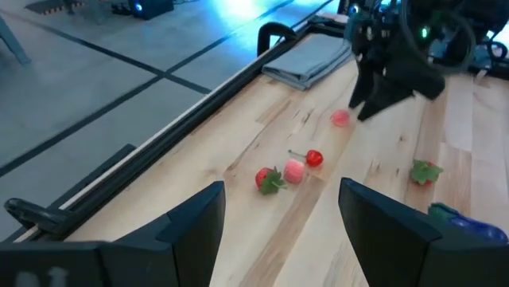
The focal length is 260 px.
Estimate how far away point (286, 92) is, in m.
0.511
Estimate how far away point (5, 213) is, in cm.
123.2
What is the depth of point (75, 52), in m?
2.439
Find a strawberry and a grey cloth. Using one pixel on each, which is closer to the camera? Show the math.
Strawberry: at (267, 178), depth: about 32.6 cm
Grey cloth: at (320, 55), depth: about 59.5 cm
Compare the depths: 32.6 < 59.5
Answer: strawberry
